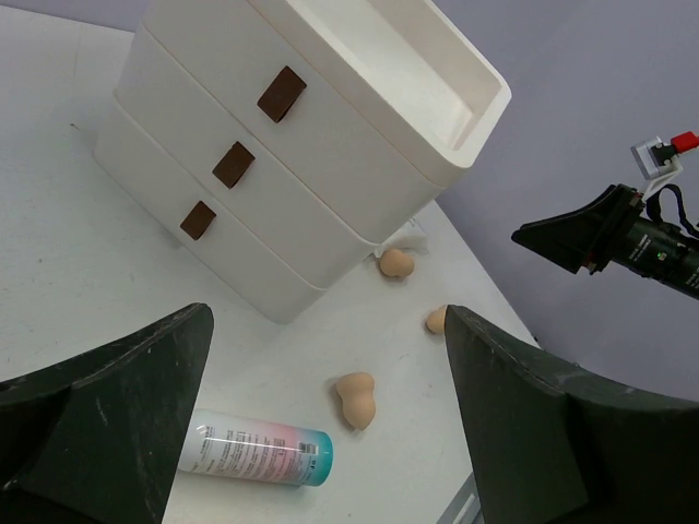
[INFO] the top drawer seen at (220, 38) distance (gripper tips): 24.9 cm.
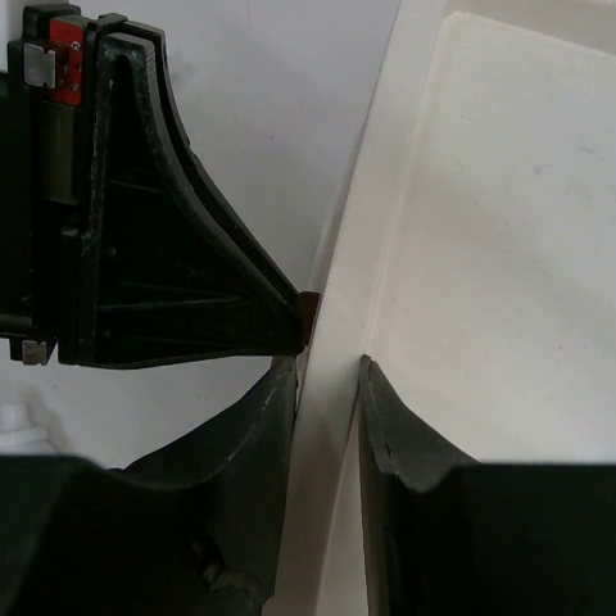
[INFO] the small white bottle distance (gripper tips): 28.0 cm.
